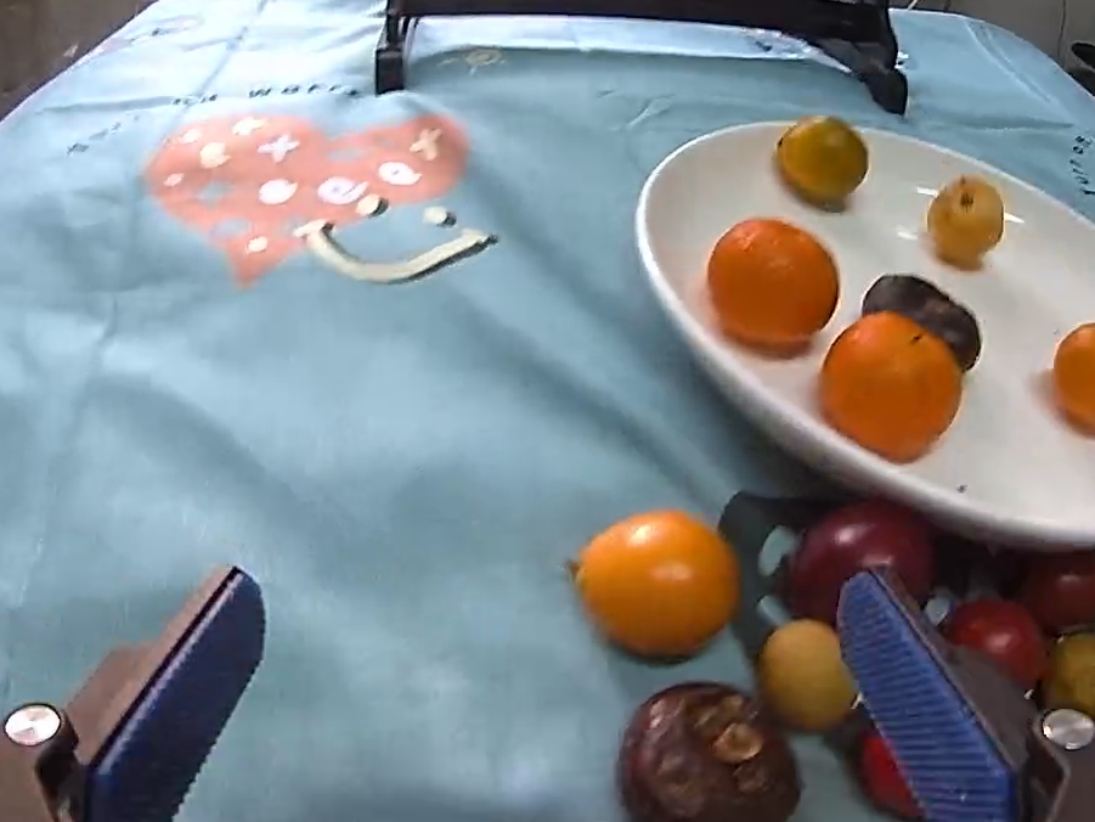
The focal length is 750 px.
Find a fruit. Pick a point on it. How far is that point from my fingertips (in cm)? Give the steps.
Where the fingertips would meet: pixel (547, 557), depth ≈ 13.1 cm
Fruit: pixel (659, 575), depth ≈ 16.8 cm
Forward = object depth − fingertip depth = 16.8 − 13.1 = 3.7 cm
Right of the fingertips ≈ 2.6 cm
Down from the fingertips ≈ 1.5 cm
Distance = √(forward² + right² + down²) = √(3.7² + 2.6² + 1.5²) = 4.8 cm
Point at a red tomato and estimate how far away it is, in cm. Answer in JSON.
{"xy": [1004, 630], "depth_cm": 15.9}
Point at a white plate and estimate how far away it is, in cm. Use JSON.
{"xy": [1010, 476], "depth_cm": 21.1}
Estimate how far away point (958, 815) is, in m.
0.067
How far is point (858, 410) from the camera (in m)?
0.206
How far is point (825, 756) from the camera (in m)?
0.158
